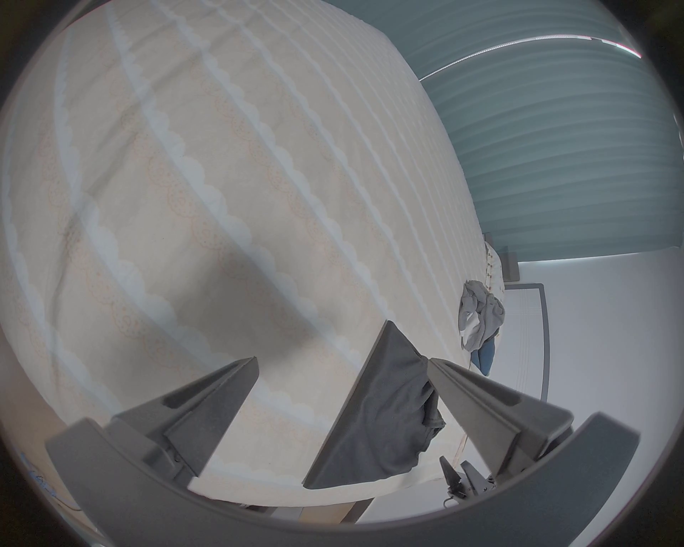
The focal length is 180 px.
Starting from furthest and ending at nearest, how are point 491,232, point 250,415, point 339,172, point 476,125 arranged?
point 491,232, point 476,125, point 339,172, point 250,415

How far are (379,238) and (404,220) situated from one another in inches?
3.28

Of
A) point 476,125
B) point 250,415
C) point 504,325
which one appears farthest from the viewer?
point 504,325

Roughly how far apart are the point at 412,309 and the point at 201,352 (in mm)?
282

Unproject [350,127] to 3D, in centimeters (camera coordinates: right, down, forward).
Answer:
(1.4, -20.3, 21.4)

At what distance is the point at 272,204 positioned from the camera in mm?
142

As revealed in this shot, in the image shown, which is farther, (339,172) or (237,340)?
(339,172)

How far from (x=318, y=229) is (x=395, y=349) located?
0.18 metres

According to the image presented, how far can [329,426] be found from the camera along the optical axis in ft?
0.53

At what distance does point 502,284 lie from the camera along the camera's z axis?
104.6 cm

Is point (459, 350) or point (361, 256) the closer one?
point (361, 256)

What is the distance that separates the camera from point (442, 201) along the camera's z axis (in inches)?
17.85

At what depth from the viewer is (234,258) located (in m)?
0.12

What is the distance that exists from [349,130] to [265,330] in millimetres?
260

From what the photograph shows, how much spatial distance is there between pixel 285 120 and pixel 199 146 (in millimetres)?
92

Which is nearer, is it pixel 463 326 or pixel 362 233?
pixel 362 233

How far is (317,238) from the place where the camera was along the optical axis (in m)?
0.17

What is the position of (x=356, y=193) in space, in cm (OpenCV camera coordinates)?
(2.0, -9.8, 21.2)

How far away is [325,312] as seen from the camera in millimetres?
172

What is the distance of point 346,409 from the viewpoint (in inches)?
6.89

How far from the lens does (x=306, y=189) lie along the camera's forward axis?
0.17 metres

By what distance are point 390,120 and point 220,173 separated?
0.35 m

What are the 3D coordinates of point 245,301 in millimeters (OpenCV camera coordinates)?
(-68, 20, 125)
